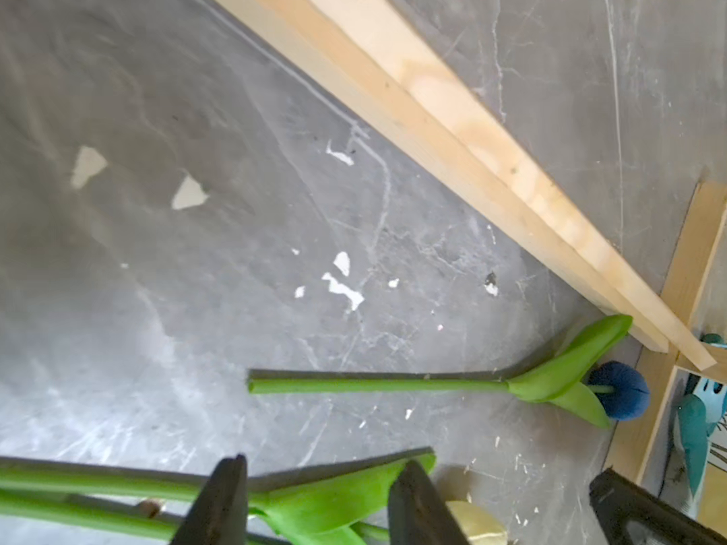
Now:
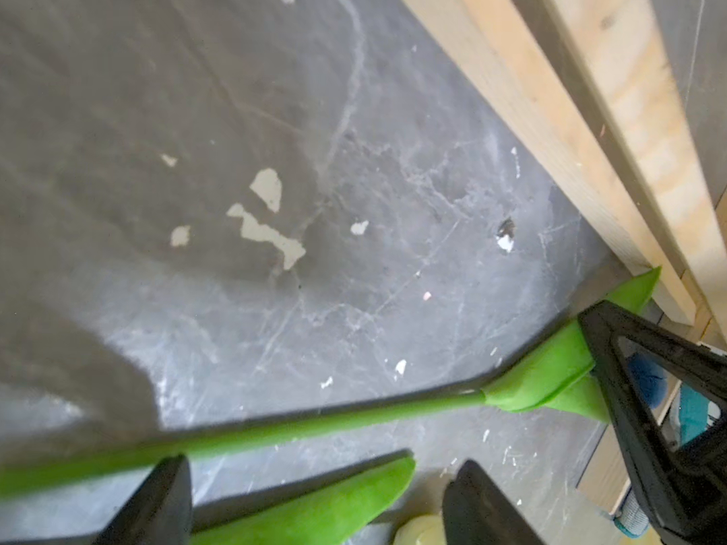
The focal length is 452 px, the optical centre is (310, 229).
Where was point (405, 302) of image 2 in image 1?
[426, 331]
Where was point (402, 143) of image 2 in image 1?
[416, 230]
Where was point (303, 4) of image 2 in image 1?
[358, 164]
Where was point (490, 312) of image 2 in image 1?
[487, 340]
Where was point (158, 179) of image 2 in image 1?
[291, 262]
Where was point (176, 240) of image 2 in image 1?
[298, 294]
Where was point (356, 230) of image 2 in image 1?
[392, 285]
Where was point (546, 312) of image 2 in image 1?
[533, 341]
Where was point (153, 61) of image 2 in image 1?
[290, 204]
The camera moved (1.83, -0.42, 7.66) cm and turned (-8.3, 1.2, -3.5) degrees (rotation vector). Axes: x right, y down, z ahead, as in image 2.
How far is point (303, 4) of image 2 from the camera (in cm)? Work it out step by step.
Same point in image 1: (358, 164)
Lens distortion: small, but non-square pixels can throw off triangulation
Depth by eye: about 9.2 cm
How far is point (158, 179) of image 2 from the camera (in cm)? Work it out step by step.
Same point in image 1: (291, 262)
Lens distortion: small
With the camera's turn undone = (291, 262) rotated by (8.3, -1.2, 3.5) degrees = (282, 195)
Shift in x = 282 - 158 = 124 px
Pixels from centre = 282 - 310 = -28 px
Depth = (focal length * move right - pixels from centre * move ahead) / shift = (452 * 1.83 - (-28) * 7.66) / 124 = (827.16 - (-214.48)) / 124 = 1041.64 / 124 = 8.4 cm
